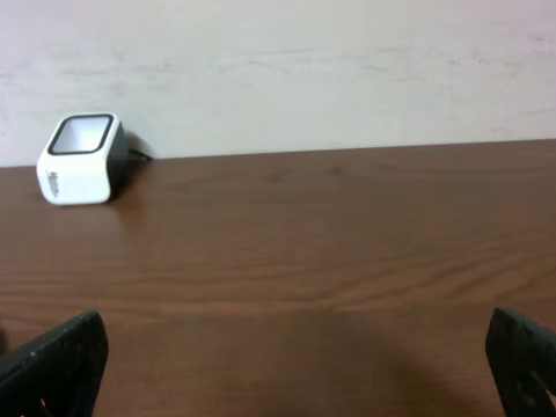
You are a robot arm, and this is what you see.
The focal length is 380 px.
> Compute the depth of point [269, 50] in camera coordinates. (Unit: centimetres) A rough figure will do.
about 52 cm
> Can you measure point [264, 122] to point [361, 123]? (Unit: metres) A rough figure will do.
about 0.15 m
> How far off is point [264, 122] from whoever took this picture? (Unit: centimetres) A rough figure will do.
about 57 cm
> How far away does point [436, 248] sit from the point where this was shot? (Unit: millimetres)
about 371 mm
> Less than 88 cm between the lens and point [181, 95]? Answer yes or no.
yes
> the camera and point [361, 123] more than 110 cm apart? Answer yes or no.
no
